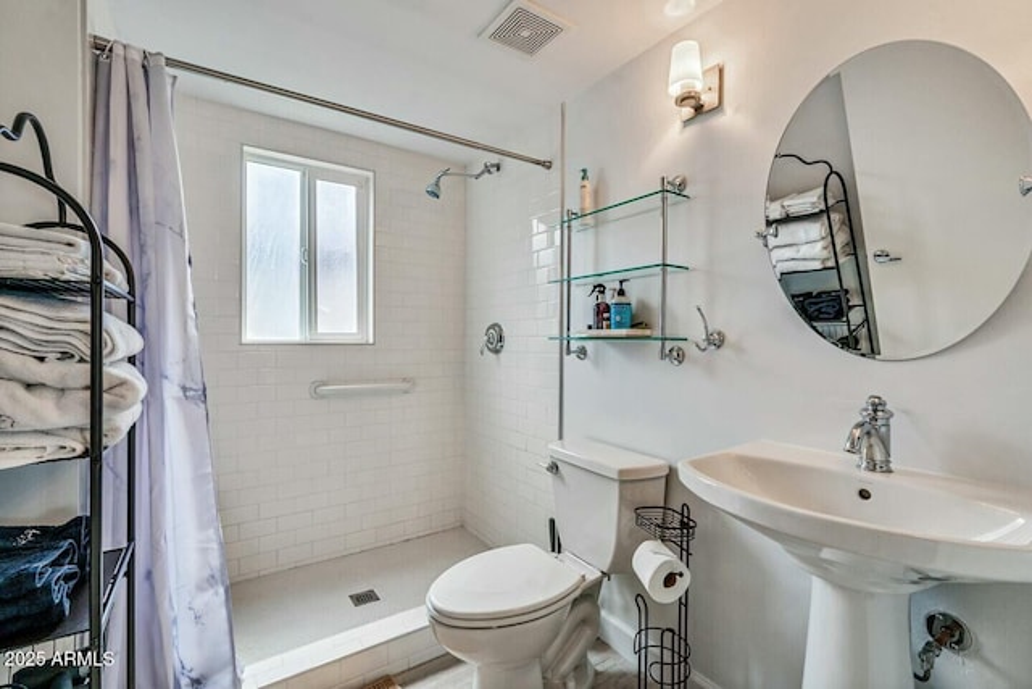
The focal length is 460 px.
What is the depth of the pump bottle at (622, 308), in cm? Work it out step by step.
Edge pixels: (621, 280), (621, 329)
Actual size ≈ 18.3 cm
Size in pixels = 329 - 280 = 49 px
Depth = focal length * actual size / size in pixels = 460 * 18.3 / 49 = 171.8 cm
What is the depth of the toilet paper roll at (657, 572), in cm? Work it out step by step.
Edge pixels: (635, 549), (683, 596)
Actual size ≈ 18.0 cm
Size in pixels = sqrt((683 - 635)^2 + (596 - 549)^2) = 67 px
Depth = focal length * actual size / size in pixels = 460 * 18.0 / 67 = 123.6 cm
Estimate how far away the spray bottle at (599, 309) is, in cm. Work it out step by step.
Edge pixels: (598, 283), (601, 329)
Actual size ≈ 18.3 cm
Size in pixels = sqrt((601 - 598)^2 + (329 - 283)^2) = 46 px
Depth = focal length * actual size / size in pixels = 460 * 18.3 / 46 = 183.0 cm
